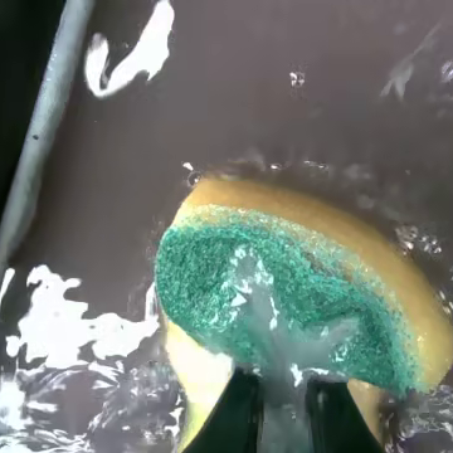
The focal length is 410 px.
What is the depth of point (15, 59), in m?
0.082
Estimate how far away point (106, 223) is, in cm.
9.8
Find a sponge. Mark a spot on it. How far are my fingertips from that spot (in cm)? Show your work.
Where the fingertips would meet: at (284, 372), depth ~ 9.5 cm
Sponge: at (261, 247), depth ~ 7.7 cm
Ahead = object depth - fingertip depth = 7.7 - 9.5 = -1.8 cm
Right of the fingertips ~ -0.4 cm
Down from the fingertips ~ -3.0 cm
Total distance = sqrt(ahead**2 + right**2 + down**2) = sqrt((-1.8)**2 + (-0.4)**2 + (-3.0)**2) = 3.5 cm
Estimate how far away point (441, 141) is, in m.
0.089
